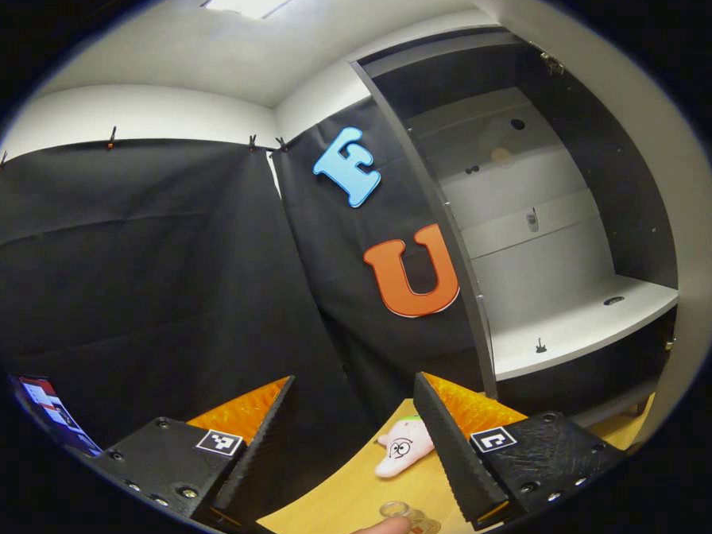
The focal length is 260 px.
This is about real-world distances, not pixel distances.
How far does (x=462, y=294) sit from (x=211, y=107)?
6.854 feet

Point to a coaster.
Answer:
(427,528)

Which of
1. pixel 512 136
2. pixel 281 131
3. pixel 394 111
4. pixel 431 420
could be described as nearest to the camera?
pixel 431 420

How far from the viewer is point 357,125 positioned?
2.845ft

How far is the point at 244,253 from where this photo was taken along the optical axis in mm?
793

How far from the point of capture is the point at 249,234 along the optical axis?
0.83 meters

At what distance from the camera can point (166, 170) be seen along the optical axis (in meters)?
0.63

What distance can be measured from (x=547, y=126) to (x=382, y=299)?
0.77 meters

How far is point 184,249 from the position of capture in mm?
645

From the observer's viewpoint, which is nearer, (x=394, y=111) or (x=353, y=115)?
(x=394, y=111)

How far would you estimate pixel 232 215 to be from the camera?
2.628ft

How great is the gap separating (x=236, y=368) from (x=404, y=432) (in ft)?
1.70

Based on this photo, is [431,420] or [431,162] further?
[431,162]

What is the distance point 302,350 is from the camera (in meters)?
0.81

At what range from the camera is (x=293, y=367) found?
766mm

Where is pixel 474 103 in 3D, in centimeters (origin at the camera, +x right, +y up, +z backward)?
(30.0, 47.5, -46.0)

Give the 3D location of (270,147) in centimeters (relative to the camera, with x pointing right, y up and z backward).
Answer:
(-41.8, 65.7, -104.6)

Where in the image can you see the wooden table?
[350, 494]

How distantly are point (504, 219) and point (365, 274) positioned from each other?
0.50m
